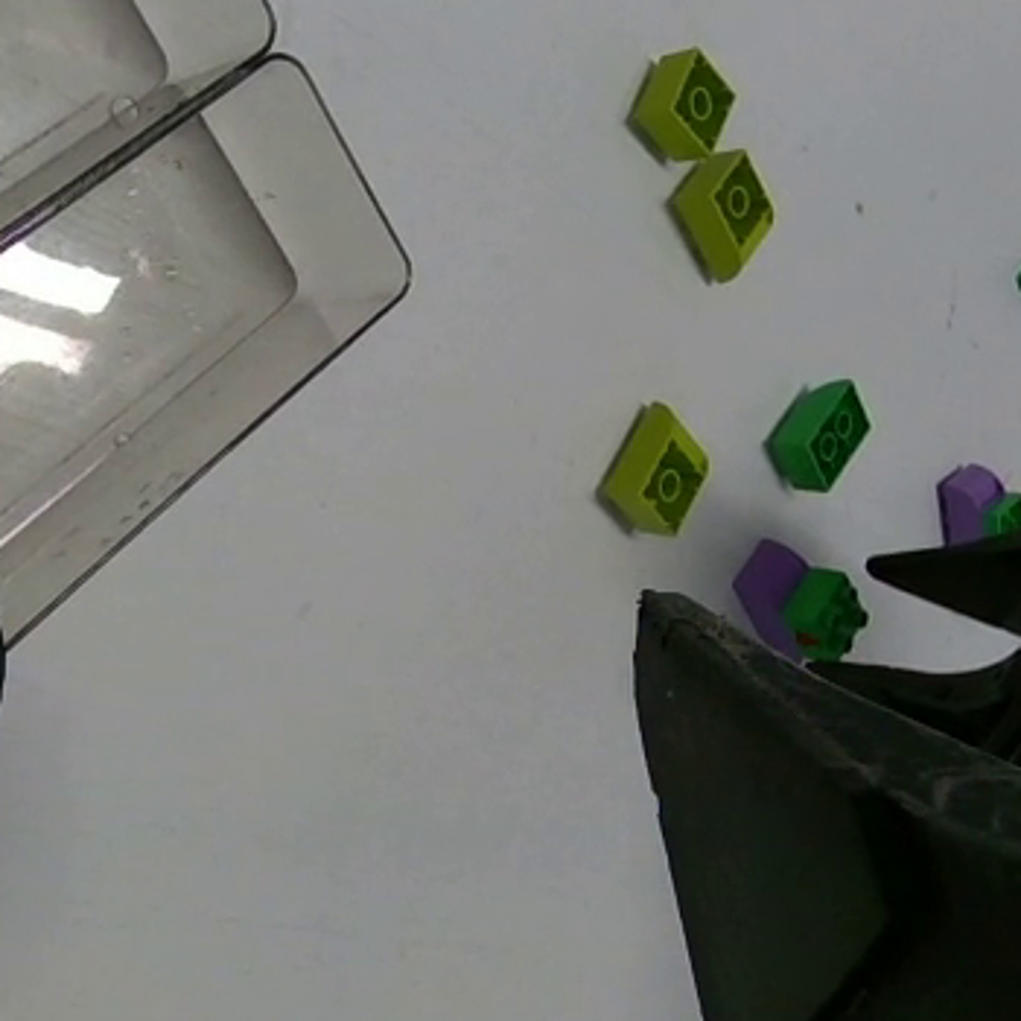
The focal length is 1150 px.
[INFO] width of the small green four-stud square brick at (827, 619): 38 mm
